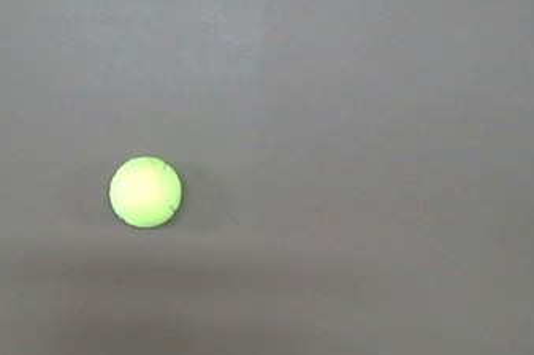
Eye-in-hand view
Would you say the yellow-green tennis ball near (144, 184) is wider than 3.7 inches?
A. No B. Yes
A.
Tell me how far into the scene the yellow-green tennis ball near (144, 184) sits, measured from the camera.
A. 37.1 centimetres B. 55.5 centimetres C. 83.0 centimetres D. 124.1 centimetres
B.
